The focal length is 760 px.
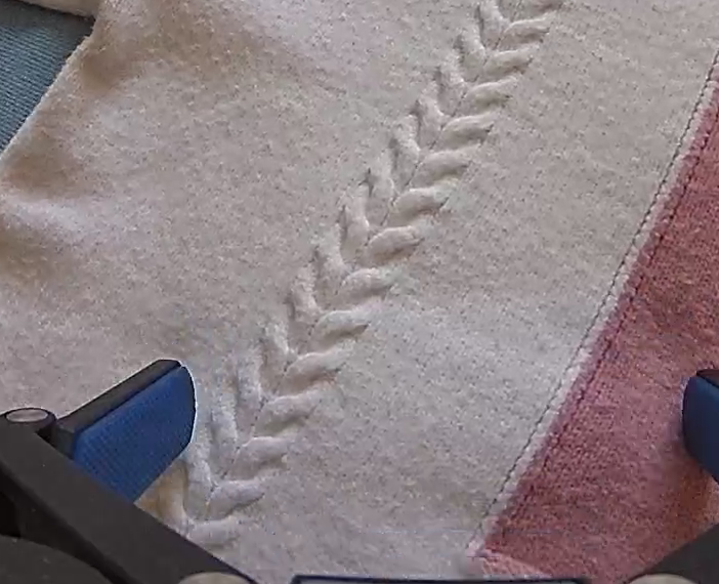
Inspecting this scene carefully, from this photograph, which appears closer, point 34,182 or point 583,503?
point 583,503

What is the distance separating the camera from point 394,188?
174 millimetres

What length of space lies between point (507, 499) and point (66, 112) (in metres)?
0.142

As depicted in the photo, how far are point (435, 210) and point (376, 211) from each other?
0.53 inches

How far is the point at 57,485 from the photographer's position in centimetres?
7.8

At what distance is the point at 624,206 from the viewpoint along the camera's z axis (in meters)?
0.164

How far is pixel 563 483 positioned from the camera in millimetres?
146

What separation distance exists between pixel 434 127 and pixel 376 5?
0.139ft

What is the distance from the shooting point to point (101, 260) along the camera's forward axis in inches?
7.09

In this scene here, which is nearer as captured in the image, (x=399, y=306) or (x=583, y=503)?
(x=583, y=503)

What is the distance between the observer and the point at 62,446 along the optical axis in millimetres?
97

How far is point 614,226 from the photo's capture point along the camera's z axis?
163 mm

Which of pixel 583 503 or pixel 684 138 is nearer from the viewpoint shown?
pixel 583 503

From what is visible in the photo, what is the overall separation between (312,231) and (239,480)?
0.058 m

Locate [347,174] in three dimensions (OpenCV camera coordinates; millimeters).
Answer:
(-3, -27, 177)

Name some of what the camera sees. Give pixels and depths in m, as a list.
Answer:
- sweater [426,67]: 0.185 m

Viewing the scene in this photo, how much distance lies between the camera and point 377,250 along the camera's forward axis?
17.0 centimetres

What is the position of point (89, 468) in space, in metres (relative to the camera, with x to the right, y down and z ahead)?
(-0.038, 0.025, 0.101)
